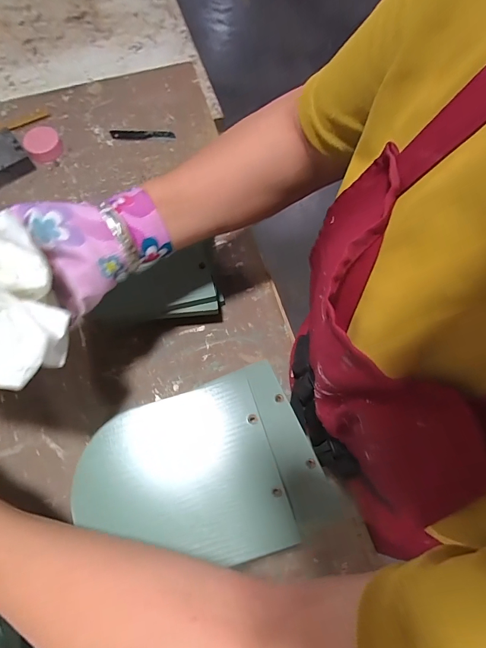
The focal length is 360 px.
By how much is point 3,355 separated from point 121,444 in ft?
0.39

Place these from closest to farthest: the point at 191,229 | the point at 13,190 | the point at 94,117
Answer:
the point at 191,229 → the point at 13,190 → the point at 94,117

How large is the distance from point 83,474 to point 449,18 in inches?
14.47

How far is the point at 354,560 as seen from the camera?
0.35 m

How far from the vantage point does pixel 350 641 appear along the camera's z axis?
0.384 feet

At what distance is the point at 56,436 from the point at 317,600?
1.102 ft

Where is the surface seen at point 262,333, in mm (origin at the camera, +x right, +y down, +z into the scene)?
(21, 15, 443)

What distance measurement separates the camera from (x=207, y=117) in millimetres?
589

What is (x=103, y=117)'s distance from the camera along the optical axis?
58.4 centimetres

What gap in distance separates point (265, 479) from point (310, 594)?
14.5 cm

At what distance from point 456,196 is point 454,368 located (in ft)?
0.28

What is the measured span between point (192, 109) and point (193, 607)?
632 millimetres

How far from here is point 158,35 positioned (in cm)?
67.1

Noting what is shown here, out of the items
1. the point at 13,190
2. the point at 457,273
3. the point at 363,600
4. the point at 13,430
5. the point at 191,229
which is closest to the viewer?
the point at 363,600

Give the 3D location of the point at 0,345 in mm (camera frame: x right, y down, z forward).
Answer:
(-170, 16, 242)

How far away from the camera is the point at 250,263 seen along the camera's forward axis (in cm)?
48.8

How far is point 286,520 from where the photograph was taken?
0.920ft

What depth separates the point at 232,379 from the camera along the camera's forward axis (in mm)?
340

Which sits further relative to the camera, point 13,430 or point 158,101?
point 158,101

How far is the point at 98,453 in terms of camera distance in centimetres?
29.1

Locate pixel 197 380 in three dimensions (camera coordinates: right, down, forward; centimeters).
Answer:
(-5.5, 6.8, 41.6)

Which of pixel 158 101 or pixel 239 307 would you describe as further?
pixel 158 101
